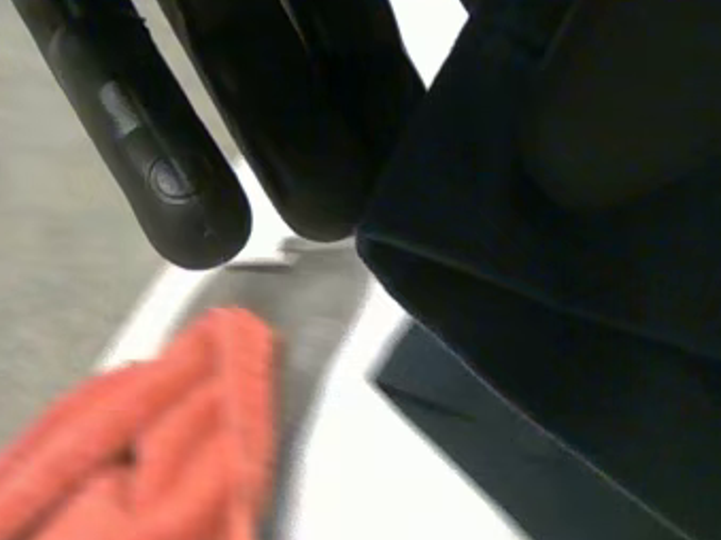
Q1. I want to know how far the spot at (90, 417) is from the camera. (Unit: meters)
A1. 0.434 m

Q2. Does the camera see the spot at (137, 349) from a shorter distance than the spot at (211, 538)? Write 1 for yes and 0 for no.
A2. 0

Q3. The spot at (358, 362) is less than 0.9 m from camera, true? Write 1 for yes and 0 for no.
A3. 1

